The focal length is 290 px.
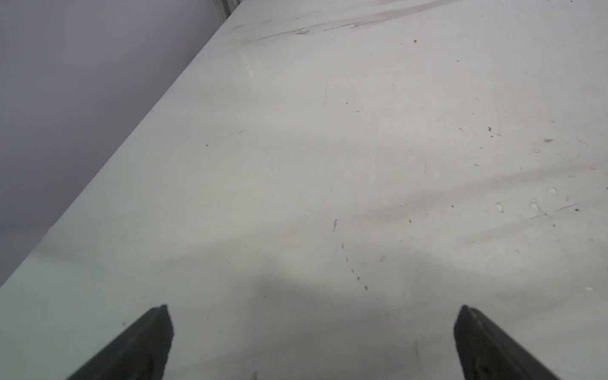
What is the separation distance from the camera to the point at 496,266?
0.485 ft

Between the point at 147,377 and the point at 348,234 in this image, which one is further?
the point at 348,234

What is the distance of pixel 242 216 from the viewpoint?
0.638ft

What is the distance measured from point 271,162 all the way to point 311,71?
11.1 cm

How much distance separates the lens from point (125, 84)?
11.61 inches

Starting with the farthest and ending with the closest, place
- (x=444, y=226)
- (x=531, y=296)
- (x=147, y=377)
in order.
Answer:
1. (x=444, y=226)
2. (x=531, y=296)
3. (x=147, y=377)

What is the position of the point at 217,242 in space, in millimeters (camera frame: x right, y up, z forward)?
(-54, -30, 187)

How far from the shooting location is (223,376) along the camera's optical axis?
0.146 metres

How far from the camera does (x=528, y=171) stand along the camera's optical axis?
17.3 cm

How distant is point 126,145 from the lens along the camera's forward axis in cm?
25.8

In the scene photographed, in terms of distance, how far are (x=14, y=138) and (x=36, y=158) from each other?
19 mm

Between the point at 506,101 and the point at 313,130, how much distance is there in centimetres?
14.9

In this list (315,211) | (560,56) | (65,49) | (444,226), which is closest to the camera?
(444,226)

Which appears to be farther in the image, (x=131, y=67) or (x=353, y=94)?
(x=131, y=67)

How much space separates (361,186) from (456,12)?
239mm

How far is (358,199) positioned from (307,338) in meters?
0.079

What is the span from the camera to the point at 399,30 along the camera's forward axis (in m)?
0.288

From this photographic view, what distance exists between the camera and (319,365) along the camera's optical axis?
140 mm

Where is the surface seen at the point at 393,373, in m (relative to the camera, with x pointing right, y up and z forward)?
(0.040, -0.075, 0.133)

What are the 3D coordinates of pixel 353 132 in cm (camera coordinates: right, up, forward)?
(3.8, 4.2, 21.8)

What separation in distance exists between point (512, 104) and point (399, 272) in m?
0.154

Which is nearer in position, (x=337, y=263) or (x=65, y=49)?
(x=337, y=263)

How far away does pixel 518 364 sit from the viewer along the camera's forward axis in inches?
2.79
